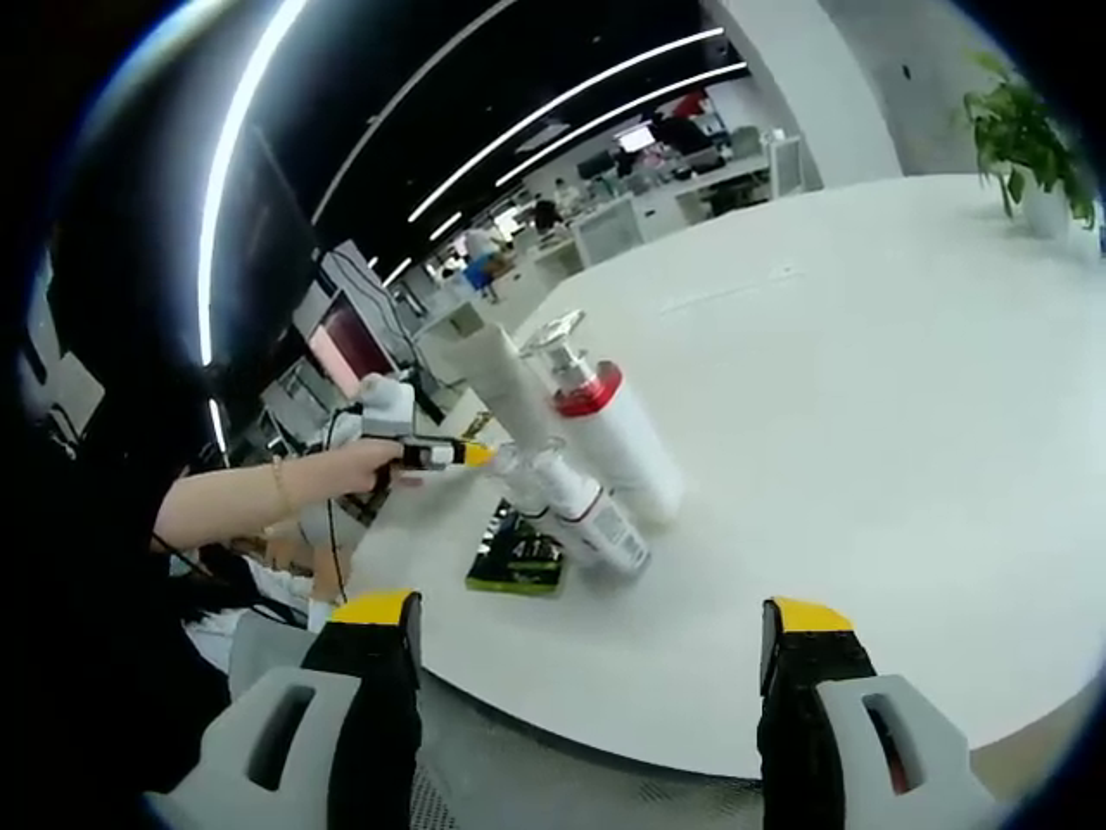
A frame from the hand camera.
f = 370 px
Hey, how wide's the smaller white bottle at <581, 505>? About 3.1 centimetres.
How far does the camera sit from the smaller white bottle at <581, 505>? About 20.3 centimetres.
